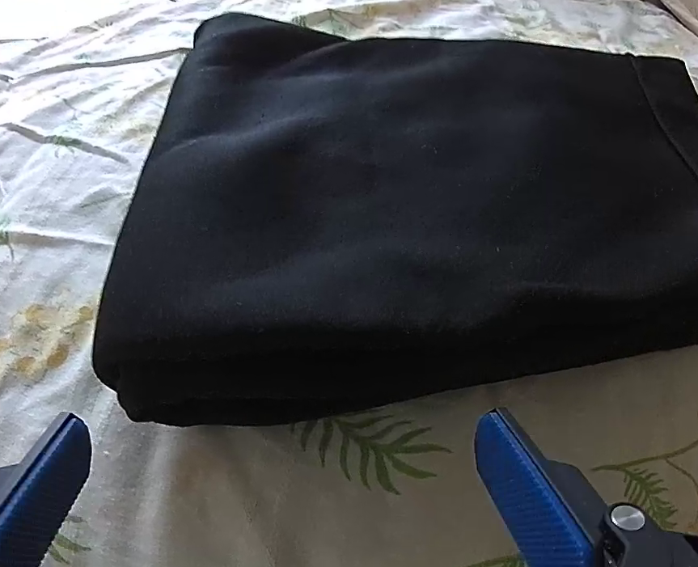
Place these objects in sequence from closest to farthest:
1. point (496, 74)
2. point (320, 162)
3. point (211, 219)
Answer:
point (211, 219), point (320, 162), point (496, 74)

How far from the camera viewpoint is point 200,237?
0.152 meters

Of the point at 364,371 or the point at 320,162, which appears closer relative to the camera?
the point at 364,371

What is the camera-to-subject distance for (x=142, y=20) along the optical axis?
395 mm

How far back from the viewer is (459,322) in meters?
0.132

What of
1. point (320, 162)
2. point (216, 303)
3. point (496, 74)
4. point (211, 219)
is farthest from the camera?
point (496, 74)

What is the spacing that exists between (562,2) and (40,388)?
702 mm

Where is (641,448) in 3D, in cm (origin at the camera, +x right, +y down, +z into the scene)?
(11.1, 6.0, 15.4)

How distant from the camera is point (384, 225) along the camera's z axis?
159mm

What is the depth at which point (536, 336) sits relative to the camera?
0.144 metres

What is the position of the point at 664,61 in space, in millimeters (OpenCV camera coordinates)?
(202, -134, 241)

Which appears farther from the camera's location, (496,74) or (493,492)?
(496,74)

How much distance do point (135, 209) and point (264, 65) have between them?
0.116 metres

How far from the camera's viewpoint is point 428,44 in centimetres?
24.8

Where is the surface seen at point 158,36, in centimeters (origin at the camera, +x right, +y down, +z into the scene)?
(-15.7, -21.2, 36.4)

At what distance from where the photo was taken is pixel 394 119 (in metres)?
0.201

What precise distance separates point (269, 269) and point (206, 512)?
78mm

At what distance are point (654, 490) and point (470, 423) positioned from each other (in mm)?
77

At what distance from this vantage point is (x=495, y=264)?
0.147m

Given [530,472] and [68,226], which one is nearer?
[530,472]

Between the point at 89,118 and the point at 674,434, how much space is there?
0.347 metres

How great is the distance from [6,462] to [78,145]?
0.184 meters

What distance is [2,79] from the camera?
315mm
